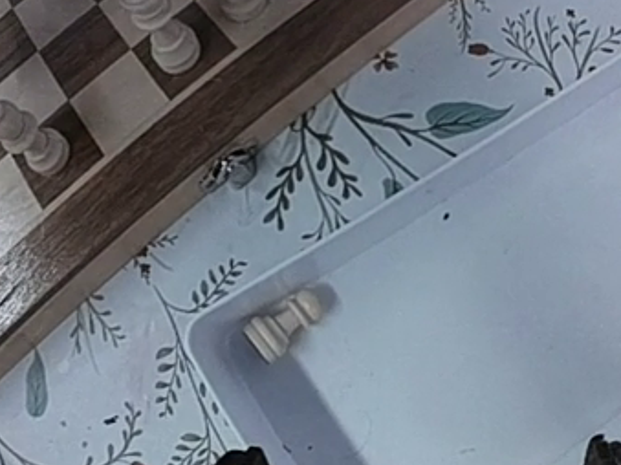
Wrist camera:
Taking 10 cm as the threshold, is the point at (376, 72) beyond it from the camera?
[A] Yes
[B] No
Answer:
A
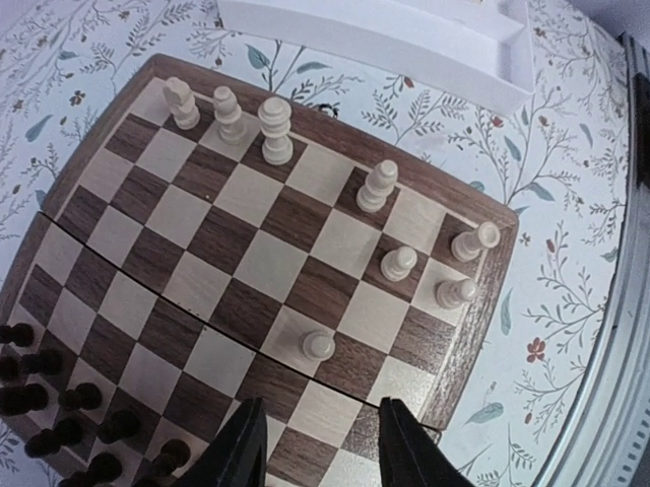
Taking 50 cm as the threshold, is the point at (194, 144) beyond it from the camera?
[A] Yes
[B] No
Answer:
B
